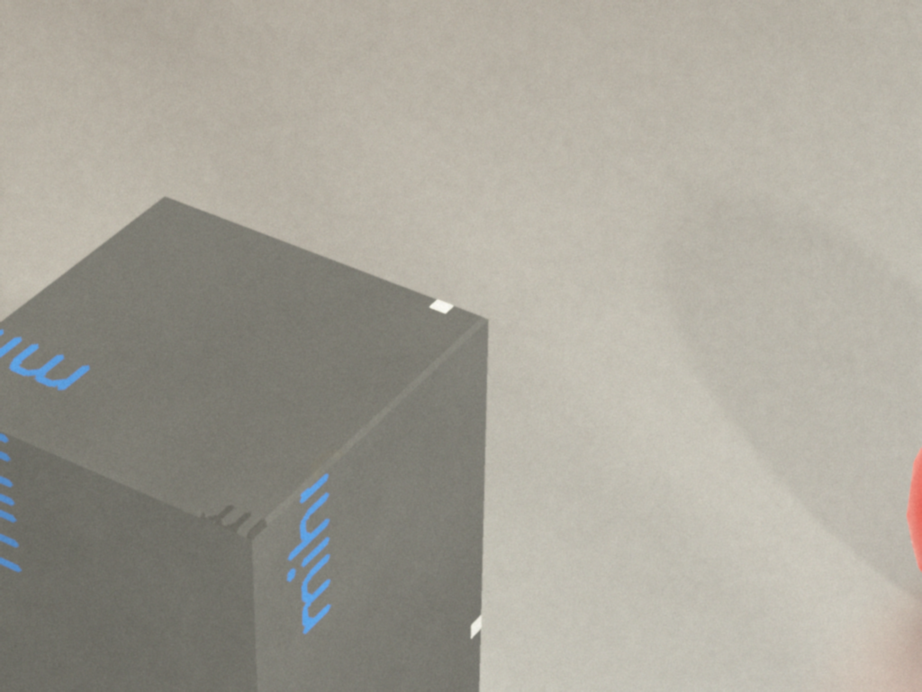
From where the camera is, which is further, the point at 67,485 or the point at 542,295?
the point at 542,295

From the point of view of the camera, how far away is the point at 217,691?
0.476m

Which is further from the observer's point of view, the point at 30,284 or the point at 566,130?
the point at 566,130

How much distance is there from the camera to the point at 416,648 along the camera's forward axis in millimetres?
518

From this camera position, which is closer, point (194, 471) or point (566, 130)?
point (194, 471)

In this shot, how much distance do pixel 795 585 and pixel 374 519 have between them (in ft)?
0.908

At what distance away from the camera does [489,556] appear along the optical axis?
29.51 inches

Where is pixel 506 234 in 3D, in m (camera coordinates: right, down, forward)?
(0.013, -0.033, 0.867)

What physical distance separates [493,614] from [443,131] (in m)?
0.226

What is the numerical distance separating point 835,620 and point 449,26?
0.307m

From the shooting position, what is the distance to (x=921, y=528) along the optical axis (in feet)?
2.313

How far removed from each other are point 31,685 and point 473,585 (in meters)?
0.082

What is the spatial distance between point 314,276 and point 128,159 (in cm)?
40.1

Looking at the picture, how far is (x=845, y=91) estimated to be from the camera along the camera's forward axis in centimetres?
93.6

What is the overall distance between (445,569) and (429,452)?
31mm

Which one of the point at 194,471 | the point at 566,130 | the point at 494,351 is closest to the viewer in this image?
the point at 194,471

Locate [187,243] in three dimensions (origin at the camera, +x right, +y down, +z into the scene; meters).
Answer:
(-0.048, -0.018, 0.514)

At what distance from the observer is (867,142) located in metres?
0.911

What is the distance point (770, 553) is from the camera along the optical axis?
752 mm

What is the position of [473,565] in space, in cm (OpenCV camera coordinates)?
(0.2, 4.0, 52.8)

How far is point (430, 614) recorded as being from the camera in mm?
519

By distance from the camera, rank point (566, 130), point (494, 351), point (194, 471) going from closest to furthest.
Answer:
point (194, 471)
point (494, 351)
point (566, 130)

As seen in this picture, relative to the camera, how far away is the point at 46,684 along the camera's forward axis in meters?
0.501
